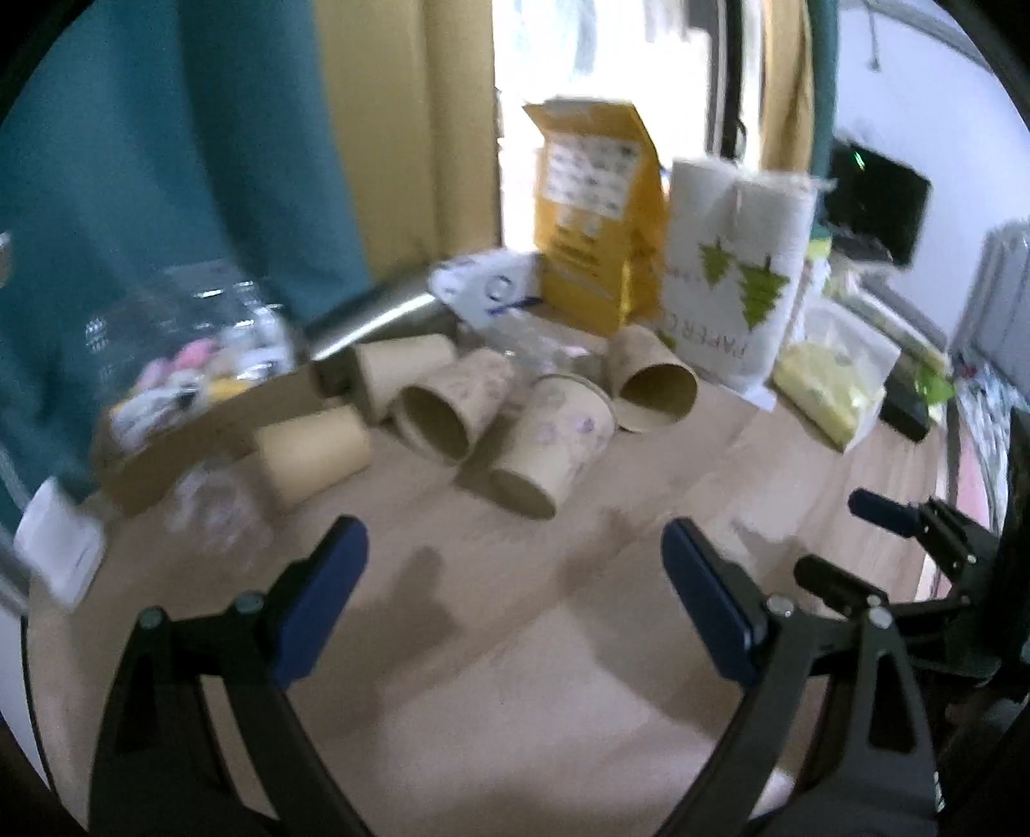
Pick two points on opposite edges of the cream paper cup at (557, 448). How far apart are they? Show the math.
True size ≈ 5.5 cm
Opposite edges: (514, 426), (589, 465)
Apparent size = √((589 − 514)² + (465 − 426)²) = 85 px
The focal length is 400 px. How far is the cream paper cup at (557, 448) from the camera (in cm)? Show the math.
Depth = focal length × true size ÷ apparent size = 400 × 5.5 ÷ 85 = 25.9 cm
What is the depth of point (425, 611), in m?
0.221
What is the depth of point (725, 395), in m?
0.354
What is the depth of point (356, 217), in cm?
31.5
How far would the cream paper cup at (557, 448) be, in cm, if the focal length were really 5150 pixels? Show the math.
Depth = focal length × true size ÷ apparent size = 5150 × 5.5 ÷ 85 = 333.2 cm
